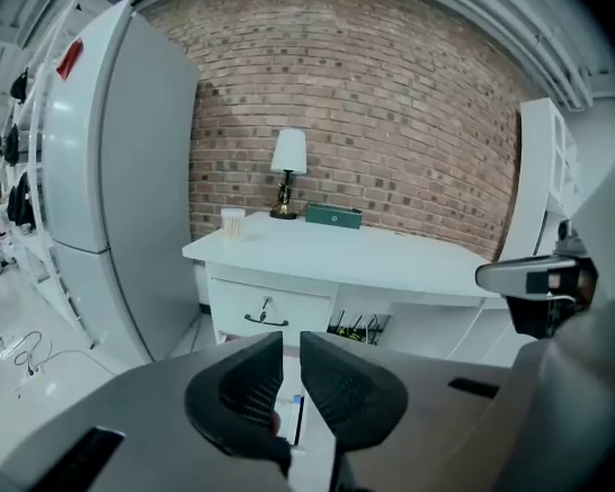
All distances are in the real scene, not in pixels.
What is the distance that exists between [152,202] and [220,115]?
0.60m

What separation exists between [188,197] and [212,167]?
0.22 m

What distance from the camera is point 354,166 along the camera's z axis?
2.784 feet

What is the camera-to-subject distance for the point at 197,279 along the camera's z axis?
3.275 ft

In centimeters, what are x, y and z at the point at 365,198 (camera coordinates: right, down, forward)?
(31.9, -25.8, 90.3)

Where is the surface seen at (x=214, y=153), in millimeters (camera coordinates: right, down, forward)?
(-506, -523, 801)

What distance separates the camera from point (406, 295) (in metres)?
0.41

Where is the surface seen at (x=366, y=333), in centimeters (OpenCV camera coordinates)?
(39.7, 57.2, 102.4)

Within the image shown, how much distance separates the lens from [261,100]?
724 mm

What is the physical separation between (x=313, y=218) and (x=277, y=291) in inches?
17.67

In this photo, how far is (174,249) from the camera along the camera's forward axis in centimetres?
74.0

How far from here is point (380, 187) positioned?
884 millimetres

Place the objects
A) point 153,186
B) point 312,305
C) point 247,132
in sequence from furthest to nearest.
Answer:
point 247,132 → point 153,186 → point 312,305

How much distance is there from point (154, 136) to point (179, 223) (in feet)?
1.48

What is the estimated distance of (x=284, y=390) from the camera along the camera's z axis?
18.16 inches

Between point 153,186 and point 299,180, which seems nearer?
point 153,186

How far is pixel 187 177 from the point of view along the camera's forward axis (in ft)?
2.50

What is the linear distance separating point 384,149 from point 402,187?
0.23m

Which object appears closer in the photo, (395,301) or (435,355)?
(395,301)

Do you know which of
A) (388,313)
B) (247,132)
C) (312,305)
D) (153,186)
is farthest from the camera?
(388,313)

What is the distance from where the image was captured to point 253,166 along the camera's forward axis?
83.4cm

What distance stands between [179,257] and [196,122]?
2.597ft

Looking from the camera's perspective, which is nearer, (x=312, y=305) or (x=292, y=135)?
(x=312, y=305)
